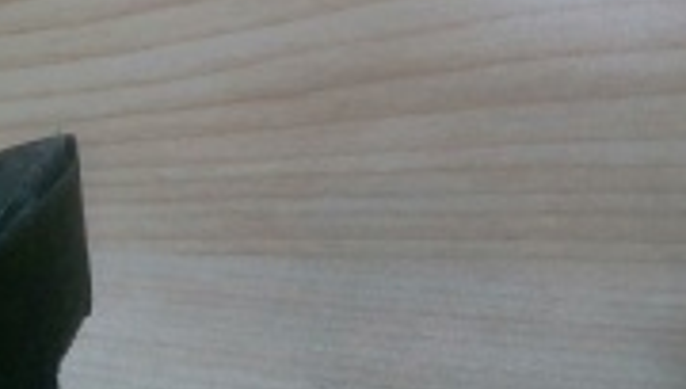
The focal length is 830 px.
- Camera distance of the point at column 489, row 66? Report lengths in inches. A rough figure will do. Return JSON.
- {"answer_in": 6}
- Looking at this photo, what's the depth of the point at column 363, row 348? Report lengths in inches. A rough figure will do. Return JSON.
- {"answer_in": 5}
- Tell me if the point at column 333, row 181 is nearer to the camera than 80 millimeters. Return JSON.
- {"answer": false}
